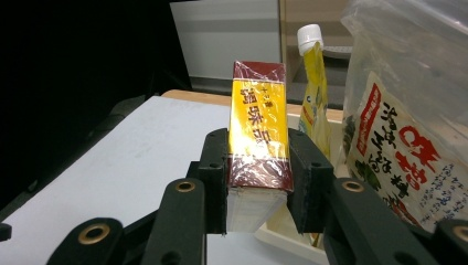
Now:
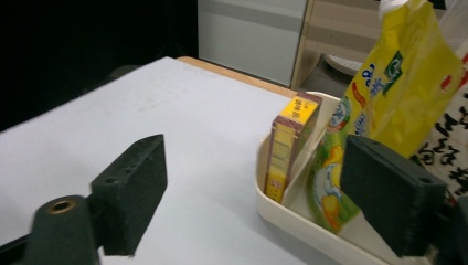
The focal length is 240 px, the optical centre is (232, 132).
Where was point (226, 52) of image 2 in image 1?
[214, 65]
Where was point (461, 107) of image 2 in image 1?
[382, 126]
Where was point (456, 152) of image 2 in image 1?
[389, 163]
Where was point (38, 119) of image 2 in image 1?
[50, 185]
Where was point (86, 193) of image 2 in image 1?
hidden
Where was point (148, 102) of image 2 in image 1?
[142, 146]
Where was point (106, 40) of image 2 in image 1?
[99, 82]
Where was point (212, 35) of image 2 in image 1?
[197, 53]
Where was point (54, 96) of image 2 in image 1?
[64, 146]
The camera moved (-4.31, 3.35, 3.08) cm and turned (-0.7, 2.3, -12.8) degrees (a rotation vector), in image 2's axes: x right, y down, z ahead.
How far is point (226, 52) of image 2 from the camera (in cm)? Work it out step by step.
In image 1: (214, 65)
Lens distortion: small
Corrected for the turn = (214, 65) rotated by (0.7, -2.3, 12.8) degrees = (220, 58)
Disparity in x = 220 − 226 = -6 px, too small to triangulate
Depth ≈ 160.3 cm
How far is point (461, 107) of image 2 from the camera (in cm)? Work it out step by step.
In image 1: (382, 126)
Lens distortion: small
Corrected for the turn = (382, 126) rotated by (0.7, -2.3, 12.8) degrees = (367, 155)
Disparity in x = 367 − 461 = -94 px
Pixels from centre = 367 − 232 = 135 px
Depth = (focal length × move right − pixels from centre × move ahead) / disparity = (240 × (-4.31) − 135 × 3.08) / (-94) = (-1034.4 − 415.8) / (-94) = -1450.2 / (-94) = 15.4 cm
